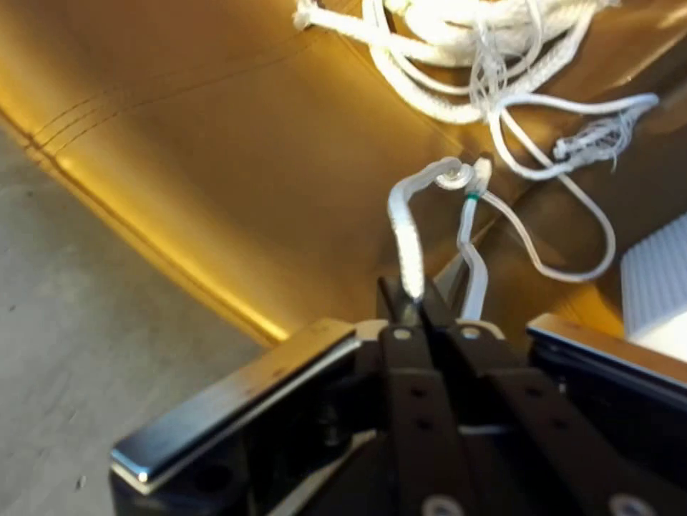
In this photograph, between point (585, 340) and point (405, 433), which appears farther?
point (585, 340)

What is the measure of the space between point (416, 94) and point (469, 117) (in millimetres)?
45

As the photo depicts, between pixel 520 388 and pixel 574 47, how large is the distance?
0.35 meters

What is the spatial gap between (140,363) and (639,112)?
391mm

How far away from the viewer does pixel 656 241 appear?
0.40m

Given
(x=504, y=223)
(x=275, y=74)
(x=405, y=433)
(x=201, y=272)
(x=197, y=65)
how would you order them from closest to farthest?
(x=405, y=433), (x=201, y=272), (x=197, y=65), (x=275, y=74), (x=504, y=223)

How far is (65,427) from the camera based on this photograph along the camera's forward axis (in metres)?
0.28

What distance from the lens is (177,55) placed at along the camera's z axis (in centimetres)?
31.8

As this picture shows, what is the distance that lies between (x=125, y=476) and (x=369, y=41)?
0.40 meters

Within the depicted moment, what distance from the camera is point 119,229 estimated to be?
243 mm

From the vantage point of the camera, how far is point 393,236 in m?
0.32

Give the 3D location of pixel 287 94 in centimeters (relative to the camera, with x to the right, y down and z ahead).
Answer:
(-3.9, -11.3, 36.0)

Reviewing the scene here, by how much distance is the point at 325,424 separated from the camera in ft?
0.39

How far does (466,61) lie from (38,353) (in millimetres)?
361

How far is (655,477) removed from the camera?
82 mm

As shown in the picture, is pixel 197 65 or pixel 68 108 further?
pixel 197 65

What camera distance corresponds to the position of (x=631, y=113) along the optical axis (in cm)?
39.1

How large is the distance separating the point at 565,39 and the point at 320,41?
18.4cm

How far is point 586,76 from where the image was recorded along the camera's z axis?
1.302ft

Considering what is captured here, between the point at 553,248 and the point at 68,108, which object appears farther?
the point at 553,248

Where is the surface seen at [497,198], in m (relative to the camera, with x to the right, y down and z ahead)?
(0.122, -0.048, 0.424)

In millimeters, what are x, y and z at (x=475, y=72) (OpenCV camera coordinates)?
(100, -142, 407)

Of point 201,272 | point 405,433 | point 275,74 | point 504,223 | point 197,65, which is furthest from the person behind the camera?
point 504,223
